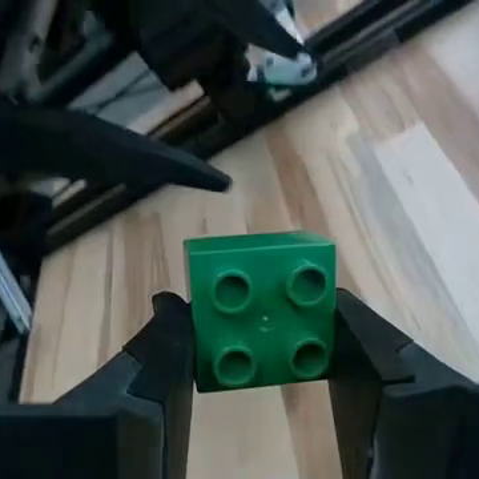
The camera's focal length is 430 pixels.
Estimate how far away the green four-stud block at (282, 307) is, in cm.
9.2
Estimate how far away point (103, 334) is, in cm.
47.0
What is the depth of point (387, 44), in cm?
42.5
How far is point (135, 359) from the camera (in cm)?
7.1
